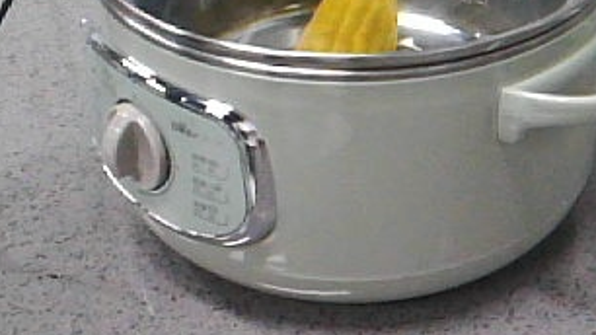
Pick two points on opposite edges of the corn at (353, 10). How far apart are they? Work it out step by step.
Real size ≈ 4.1 cm
Edge pixels: (316, 10), (396, 10)
Size in pixels = 396 − 316 = 80 px
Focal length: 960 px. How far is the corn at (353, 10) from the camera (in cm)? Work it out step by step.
Distance = focal length × real size / size in pixels = 960 × 4.1 / 80 = 49.2 cm
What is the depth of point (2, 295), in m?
0.452
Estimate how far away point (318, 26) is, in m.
0.480
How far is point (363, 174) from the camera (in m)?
0.370
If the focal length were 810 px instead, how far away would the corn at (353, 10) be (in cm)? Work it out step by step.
Distance = focal length × real size / size in pixels = 810 × 4.1 / 80 = 41.5 cm
